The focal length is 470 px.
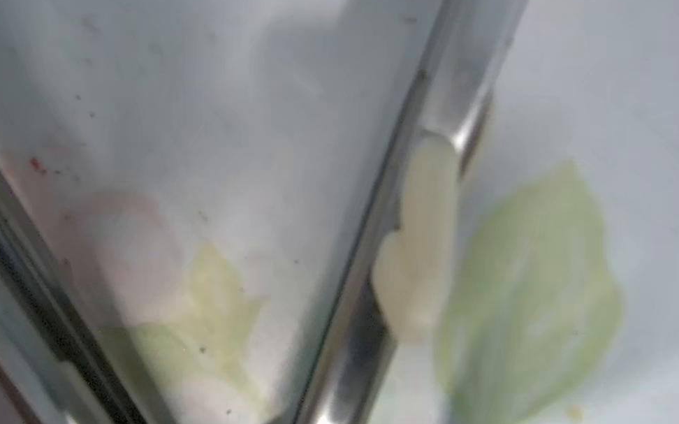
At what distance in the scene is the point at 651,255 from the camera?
0.092 metres

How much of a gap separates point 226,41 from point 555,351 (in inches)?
3.17

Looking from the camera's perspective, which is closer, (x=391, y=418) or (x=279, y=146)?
(x=279, y=146)

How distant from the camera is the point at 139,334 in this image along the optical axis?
95 mm

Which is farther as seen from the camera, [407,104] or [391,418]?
[391,418]

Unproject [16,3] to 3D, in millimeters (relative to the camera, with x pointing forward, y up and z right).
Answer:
(71, 33, -54)

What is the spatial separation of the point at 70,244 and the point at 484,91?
79mm

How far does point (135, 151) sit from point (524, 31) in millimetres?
66

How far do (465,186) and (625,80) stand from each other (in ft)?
0.089

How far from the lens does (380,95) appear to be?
8.0 cm

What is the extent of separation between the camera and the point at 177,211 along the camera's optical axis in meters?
0.085

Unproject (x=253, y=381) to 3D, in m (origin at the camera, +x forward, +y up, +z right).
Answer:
(0.099, -0.034, -0.019)

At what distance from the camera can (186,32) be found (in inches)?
2.93

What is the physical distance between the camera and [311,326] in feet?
0.311

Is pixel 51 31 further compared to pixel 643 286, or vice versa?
pixel 643 286

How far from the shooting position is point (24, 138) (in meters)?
0.079

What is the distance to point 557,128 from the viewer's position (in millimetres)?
83

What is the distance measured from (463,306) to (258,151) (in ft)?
0.154

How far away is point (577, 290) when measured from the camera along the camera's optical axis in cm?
9.4

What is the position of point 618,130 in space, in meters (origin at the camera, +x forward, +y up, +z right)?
(0.084, 0.012, 0.043)

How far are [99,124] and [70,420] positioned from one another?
5.0cm
